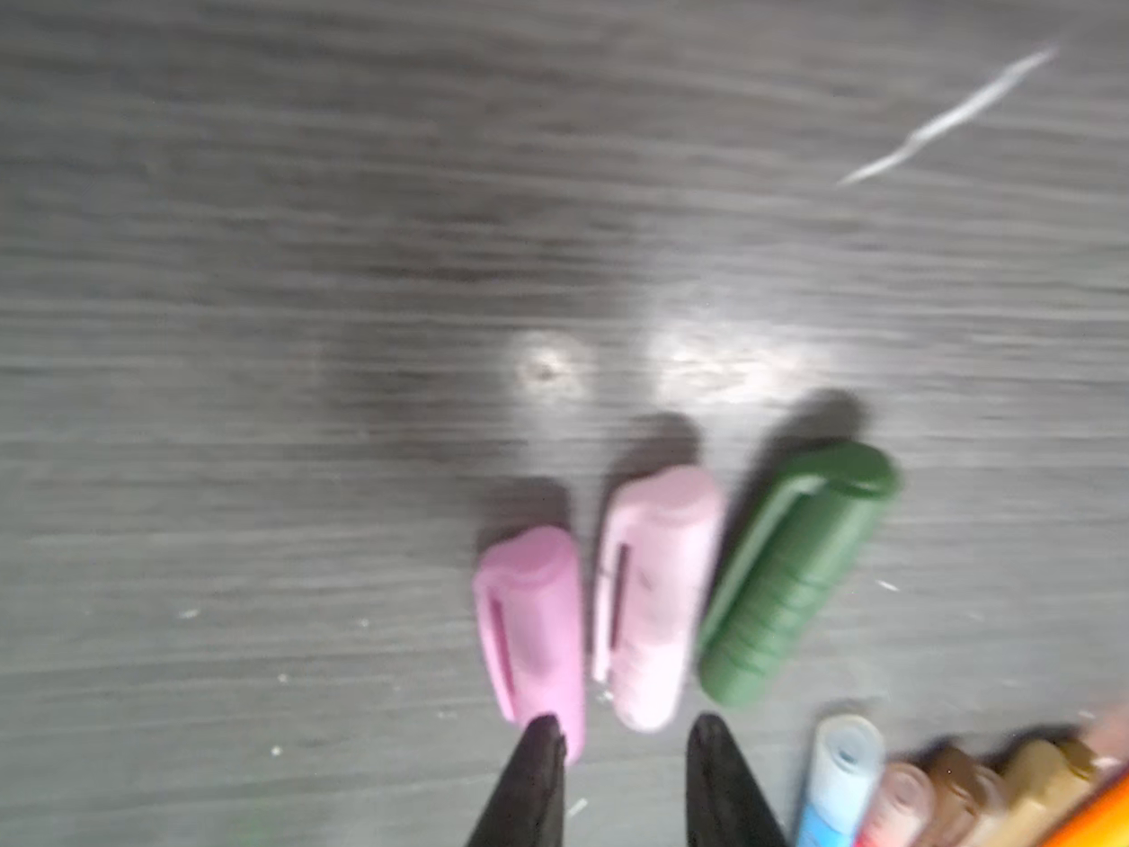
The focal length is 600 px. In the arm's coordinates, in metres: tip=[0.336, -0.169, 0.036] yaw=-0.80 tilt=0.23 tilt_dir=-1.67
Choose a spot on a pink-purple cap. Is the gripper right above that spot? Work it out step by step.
Pink-purple cap: at (535, 634)
Going straight down, the gripper lands at: (601, 655)
Gap right in the image ≈ -0.011 m
Gap up in the image ≈ 0.012 m
Image right, in the arm's axes = (cos(yaw), sin(yaw)) = (cos(-0.80), sin(-0.80)) = (0.697, -0.717)
Image up, in the arm's axes = (-sin(yaw), cos(yaw)) = (0.717, 0.697)
Move = gap right * image right + gap up * image up = -0.011 * (0.697, -0.717) + 0.012 * (0.717, 0.697) = (0.001, 0.016) m
Goal = tip + move = (0.336, -0.169) + (0.001, 0.016) = (0.337, -0.153) m
Distance to move = sqrt(0.001^2 + 0.016^2) = 0.016 m
Lined up (within 0.02 m)? 0.016 < 0.02, so yes
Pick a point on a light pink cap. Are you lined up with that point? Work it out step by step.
Light pink cap: at (652, 595)
Going straight down, the gripper lands at: (601, 655)
Gap right in the image ≈ 0.008 m
Gap up in the image ≈ 0.019 m
Image right, in the arm's axes = (cos(yaw), sin(yaw)) = (cos(-0.80), sin(-0.80)) = (0.697, -0.717)
Image up, in the arm's axes = (-sin(yaw), cos(yaw)) = (0.717, 0.697)
Move = gap right * image right + gap up * image up = 0.008 * (0.697, -0.717) + 0.019 * (0.717, 0.697) = (0.019, 0.008) m
Goal = tip + move = (0.336, -0.169) + (0.019, 0.008) = (0.355, -0.161) m
Distance to move = sqrt(0.019^2 + 0.008^2) = 0.021 m
Lined up (within 0.02 m)? 0.021 >= 0.02, so no
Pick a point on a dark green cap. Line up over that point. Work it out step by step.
Dark green cap: at (791, 568)
Going straight down, the gripper lands at: (601, 655)
Gap right in the image ≈ 0.032 m
Gap up in the image ≈ 0.020 m
Image right, in the arm's axes = (cos(yaw), sin(yaw)) = (cos(-0.80), sin(-0.80)) = (0.697, -0.717)
Image up, in the arm's axes = (-sin(yaw), cos(yaw)) = (0.717, 0.697)
Move = gap right * image right + gap up * image up = 0.032 * (0.697, -0.717) + 0.020 * (0.717, 0.697) = (0.037, -0.009) m
Goal = tip + move = (0.336, -0.169) + (0.037, -0.009) = (0.373, -0.178) m
Distance to move = sqrt(0.037^2 + (-0.009)^2) = 0.038 m
Lined up before the move (within 0.02 m)? 0.038 >= 0.02, so no
